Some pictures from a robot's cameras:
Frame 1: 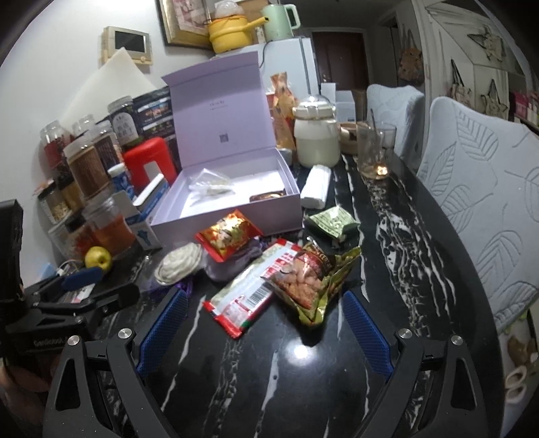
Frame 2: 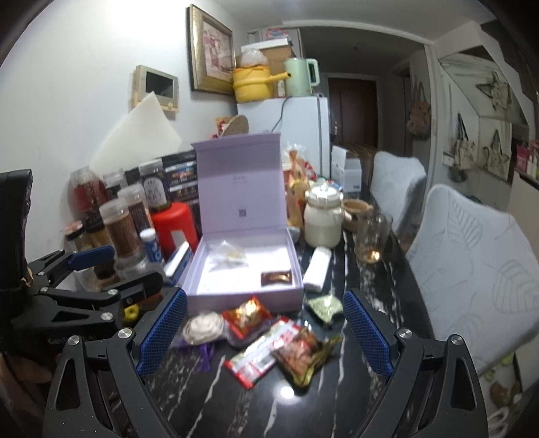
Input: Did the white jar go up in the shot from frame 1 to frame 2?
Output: no
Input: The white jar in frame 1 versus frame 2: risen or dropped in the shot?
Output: risen
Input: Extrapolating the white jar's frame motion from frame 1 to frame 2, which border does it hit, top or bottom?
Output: bottom
